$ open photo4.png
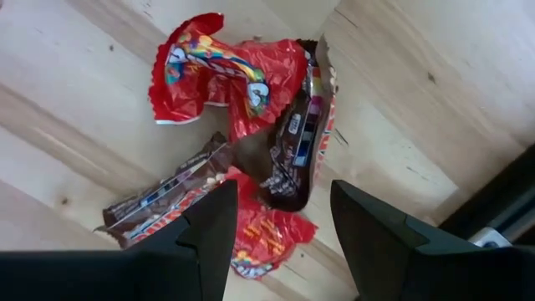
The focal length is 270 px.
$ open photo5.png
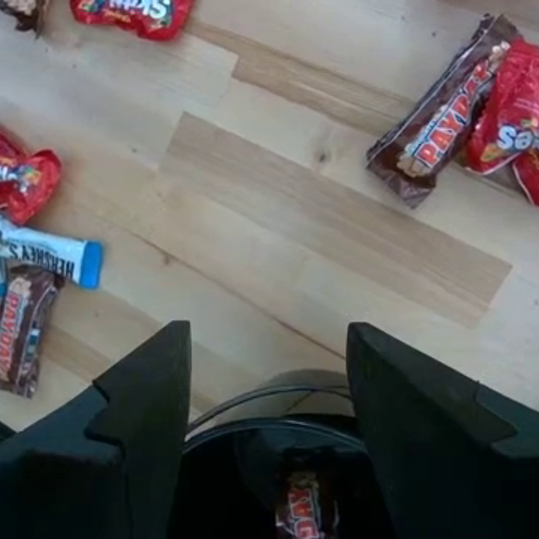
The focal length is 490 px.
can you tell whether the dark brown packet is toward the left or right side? Right
